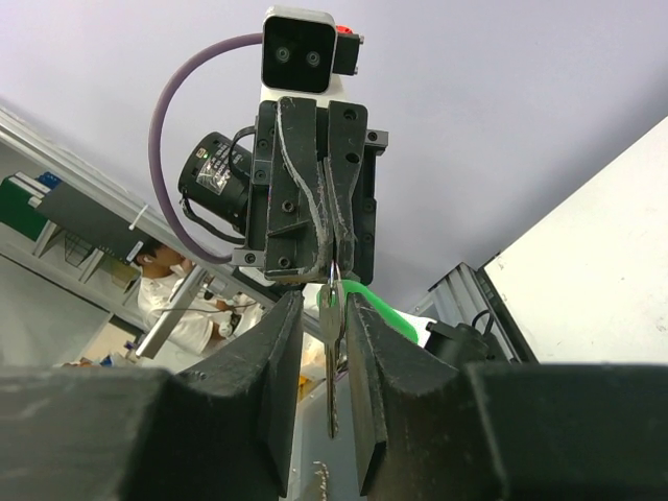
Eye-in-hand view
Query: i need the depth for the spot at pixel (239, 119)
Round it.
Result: The camera is 26 inches from the spot at pixel (239, 119).
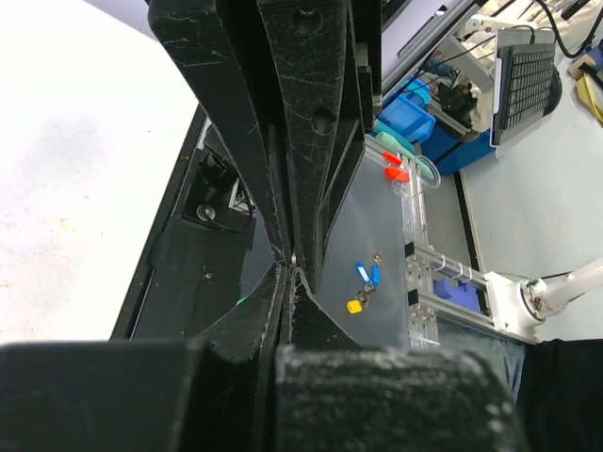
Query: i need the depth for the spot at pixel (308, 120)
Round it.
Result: The camera is 5 inches from the spot at pixel (308, 120).
